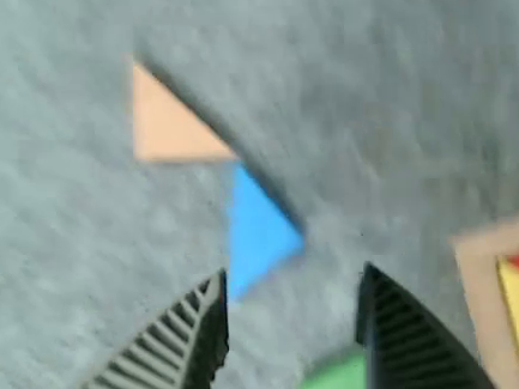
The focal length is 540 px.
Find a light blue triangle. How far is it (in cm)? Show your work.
Location: (264, 237)
Edges: (229, 231), (300, 233)
Apparent span = sqrt((300 - 229)^2 + (233 - 231)^2) = 71 px
Physical span: about 2.3 cm
Depth = focal length * physical span / apparent span = 540 * 2.3 / 71 = 17.5 cm
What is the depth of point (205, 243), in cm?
18.9
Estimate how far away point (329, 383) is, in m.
0.172
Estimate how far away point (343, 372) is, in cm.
17.2
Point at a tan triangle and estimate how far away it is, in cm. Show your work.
Location: (170, 133)
Edges: (140, 158), (188, 107)
Apparent span = sqrt((188 - 140)^2 + (158 - 107)^2) = 70 px
Physical span: about 2.4 cm
Depth = focal length * physical span / apparent span = 540 * 2.4 / 70 = 18.5 cm
